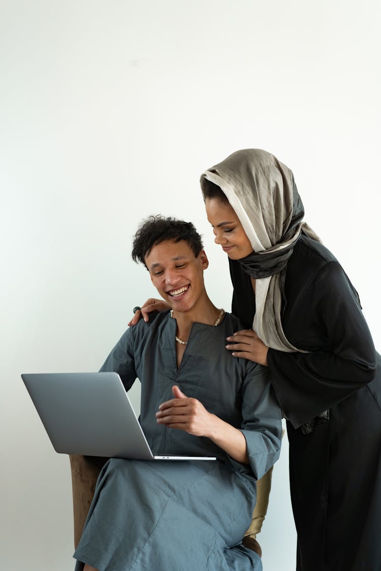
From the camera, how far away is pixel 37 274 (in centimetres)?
255

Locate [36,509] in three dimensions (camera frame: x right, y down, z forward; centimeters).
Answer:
(-63, 92, 262)

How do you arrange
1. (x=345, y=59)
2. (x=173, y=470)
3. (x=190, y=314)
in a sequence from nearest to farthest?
(x=173, y=470), (x=190, y=314), (x=345, y=59)

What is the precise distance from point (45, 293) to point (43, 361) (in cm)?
27

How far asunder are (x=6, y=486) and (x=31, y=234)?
40.7 inches

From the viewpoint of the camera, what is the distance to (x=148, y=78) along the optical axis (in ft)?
8.26

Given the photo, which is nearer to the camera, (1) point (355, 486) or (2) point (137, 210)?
(1) point (355, 486)

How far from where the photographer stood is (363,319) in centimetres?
167

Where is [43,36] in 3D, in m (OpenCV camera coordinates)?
(-0.59, -1.00, 2.55)

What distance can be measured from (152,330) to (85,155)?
88cm

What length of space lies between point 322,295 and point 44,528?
166cm

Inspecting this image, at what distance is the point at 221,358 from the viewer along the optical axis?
188 cm

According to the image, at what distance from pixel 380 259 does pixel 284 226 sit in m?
0.94

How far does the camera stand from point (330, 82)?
2.52m

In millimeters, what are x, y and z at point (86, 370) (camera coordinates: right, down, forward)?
(-423, 344, 2582)

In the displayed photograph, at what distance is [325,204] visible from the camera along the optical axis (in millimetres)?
2514

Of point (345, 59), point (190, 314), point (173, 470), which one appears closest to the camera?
point (173, 470)

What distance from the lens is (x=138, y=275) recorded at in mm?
2572

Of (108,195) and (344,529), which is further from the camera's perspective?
(108,195)

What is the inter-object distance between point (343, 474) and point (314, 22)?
1739mm

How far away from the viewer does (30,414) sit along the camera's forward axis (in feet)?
8.51

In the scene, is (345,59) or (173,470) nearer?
(173,470)

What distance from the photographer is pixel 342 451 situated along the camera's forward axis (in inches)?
70.6
